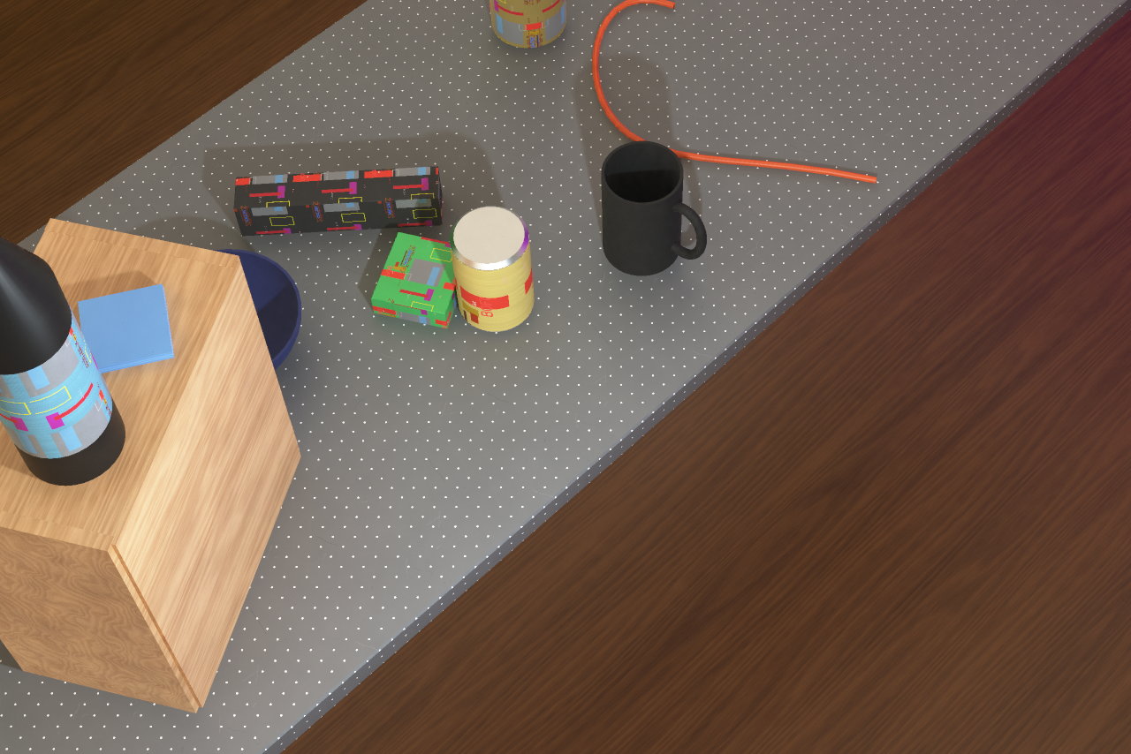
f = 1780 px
[request] Please compute the straight-line distance between pixel (x=550, y=527) and the can at (x=492, y=268). Report lengths in cm. A rough figure will do. Write numbers in words.
[reply] One hundred eight centimetres
[request] How far back from the lens is the can at (x=492, y=268) in cm? A rough figure will do. Write numbers in words.
[reply] One hundred sixty-three centimetres
[request] From where the camera is, is pixel (x=172, y=459) the more distant one compared to the box at (x=417, y=282)? Answer yes or no.
[reply] No
[request] Which of pixel (x=913, y=212) or pixel (x=240, y=564) is the shorter distance from the camera?
[reply] Pixel (x=240, y=564)
[request] Which of pixel (x=241, y=488) and pixel (x=1042, y=253) is the camera farther from?
[reply] Pixel (x=1042, y=253)
[request] Which is the more distant of pixel (x=234, y=471) and pixel (x=550, y=527)?
[reply] Pixel (x=550, y=527)
